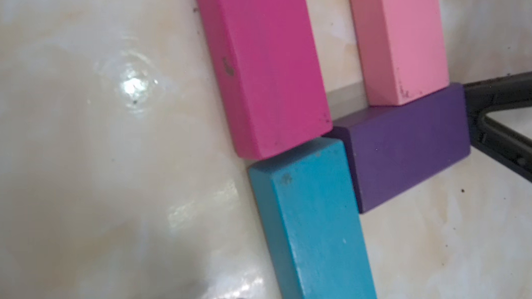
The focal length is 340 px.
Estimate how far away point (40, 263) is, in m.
0.09
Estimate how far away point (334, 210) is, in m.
0.10
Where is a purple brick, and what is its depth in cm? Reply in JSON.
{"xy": [404, 141], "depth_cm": 11.8}
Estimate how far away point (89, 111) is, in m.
0.09
